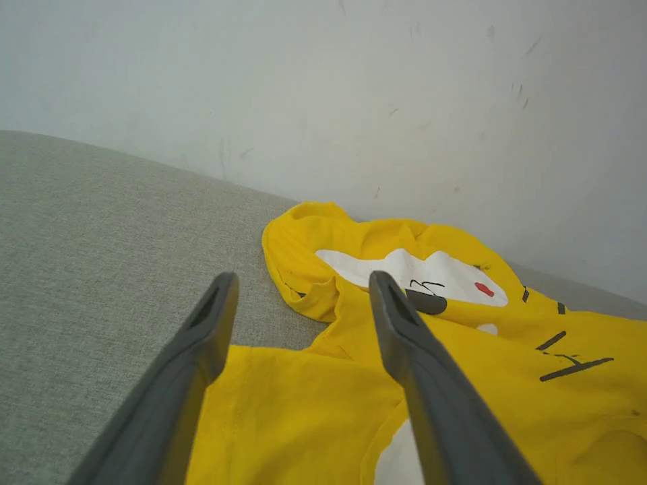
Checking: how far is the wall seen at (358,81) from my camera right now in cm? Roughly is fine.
The depth is 47 cm.
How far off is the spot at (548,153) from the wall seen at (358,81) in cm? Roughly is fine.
The distance is about 32 cm.
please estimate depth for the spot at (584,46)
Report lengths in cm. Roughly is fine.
I'd estimate 44 cm.
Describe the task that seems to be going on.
The gripper seems to be handling a piece of yellow fabric, perhaps to pick it up or fold it.
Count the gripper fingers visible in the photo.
There are two gripper fingers.
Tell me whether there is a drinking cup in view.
No, there isn't one.
